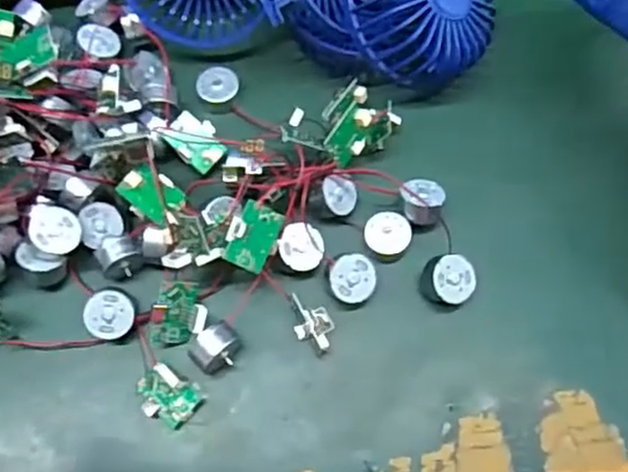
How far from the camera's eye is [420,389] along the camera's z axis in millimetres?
318

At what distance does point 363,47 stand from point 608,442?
227 mm

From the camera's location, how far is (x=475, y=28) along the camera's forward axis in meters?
0.352

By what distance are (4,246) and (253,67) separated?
17.0 cm

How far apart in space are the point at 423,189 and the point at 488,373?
0.097 meters

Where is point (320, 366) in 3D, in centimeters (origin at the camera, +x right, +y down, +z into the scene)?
(0.3, 6.3, 32.3)

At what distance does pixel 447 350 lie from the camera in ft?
1.065

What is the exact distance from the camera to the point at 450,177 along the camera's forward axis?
0.387m

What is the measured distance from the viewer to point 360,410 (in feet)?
1.035

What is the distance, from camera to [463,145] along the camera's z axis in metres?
0.390

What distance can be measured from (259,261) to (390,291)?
0.230ft

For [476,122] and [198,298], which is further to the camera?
[476,122]

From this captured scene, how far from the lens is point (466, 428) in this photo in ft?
1.017

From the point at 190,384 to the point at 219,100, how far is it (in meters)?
0.155

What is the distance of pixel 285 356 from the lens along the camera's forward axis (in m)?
0.325

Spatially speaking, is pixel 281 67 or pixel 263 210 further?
pixel 281 67

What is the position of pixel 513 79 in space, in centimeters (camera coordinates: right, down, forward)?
(11.8, -9.2, 39.2)

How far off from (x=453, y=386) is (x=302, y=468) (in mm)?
81

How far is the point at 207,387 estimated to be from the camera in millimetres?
322

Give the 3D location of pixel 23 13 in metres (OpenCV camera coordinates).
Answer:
(-0.164, -0.125, 0.375)

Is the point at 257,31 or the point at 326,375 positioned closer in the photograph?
the point at 326,375
